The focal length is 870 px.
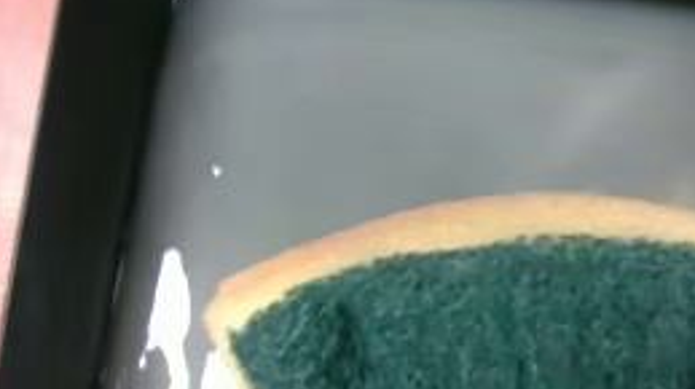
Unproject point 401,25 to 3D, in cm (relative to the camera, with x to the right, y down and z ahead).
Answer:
(1.6, -4.5, 24.4)

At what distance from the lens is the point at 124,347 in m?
0.242

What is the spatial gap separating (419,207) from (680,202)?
69 mm

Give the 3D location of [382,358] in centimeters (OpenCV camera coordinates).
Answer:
(0.3, 1.5, 8.2)

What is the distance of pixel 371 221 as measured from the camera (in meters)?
0.236

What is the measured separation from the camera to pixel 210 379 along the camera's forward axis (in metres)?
0.236

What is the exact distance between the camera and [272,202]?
242mm

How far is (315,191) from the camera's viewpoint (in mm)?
241

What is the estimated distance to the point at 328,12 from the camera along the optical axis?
24.9cm

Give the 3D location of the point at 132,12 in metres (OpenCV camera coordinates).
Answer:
(-0.052, -0.045, 0.243)

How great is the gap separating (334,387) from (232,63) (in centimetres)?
18.0

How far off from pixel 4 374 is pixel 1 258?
58 mm

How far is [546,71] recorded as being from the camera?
0.766 feet

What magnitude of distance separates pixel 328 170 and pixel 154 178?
4.6cm

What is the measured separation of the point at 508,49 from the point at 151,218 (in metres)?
0.105

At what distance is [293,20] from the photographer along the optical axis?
251 millimetres

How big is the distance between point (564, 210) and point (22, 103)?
15.1 centimetres

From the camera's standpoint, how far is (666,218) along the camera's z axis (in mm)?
212
